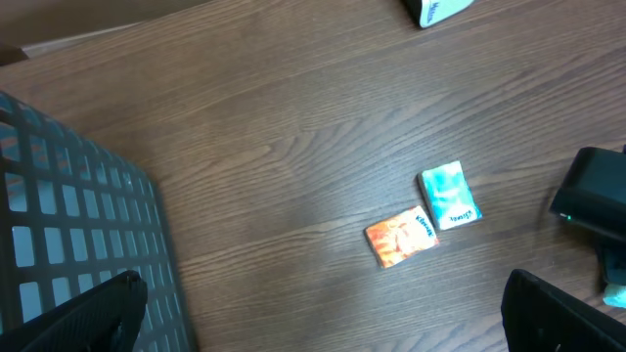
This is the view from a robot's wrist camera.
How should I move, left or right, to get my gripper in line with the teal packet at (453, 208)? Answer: I'd say right.
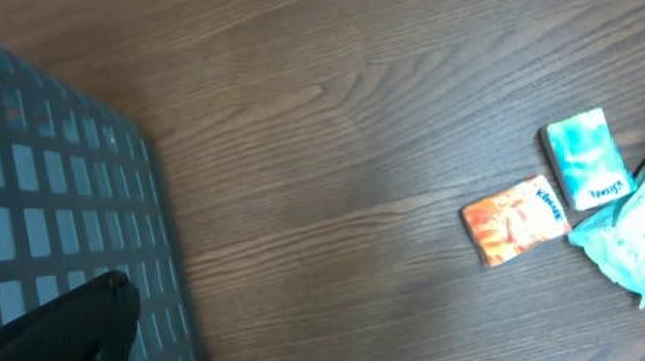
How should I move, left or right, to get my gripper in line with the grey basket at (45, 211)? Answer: I'd say left.
